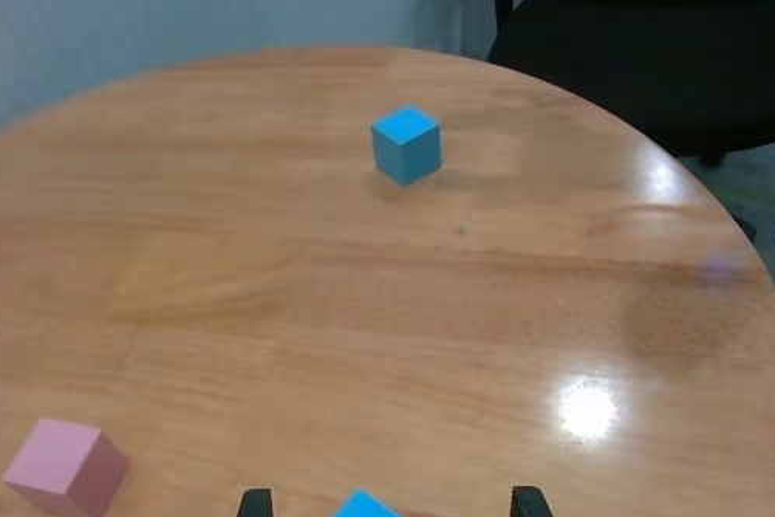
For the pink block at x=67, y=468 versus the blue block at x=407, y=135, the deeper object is the blue block.
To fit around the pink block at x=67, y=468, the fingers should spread 4.1 centimeters.
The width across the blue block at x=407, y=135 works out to 4.0 centimeters.
